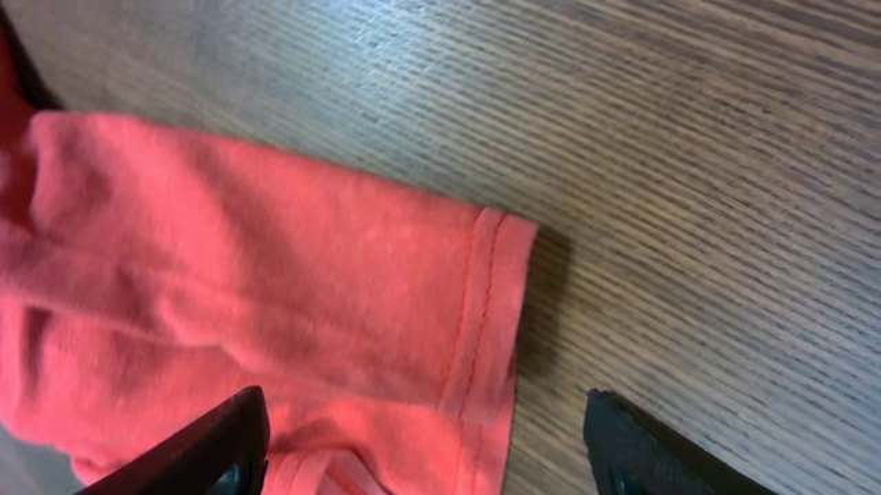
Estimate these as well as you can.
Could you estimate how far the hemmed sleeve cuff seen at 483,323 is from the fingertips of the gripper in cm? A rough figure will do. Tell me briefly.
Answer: It measures 3 centimetres.
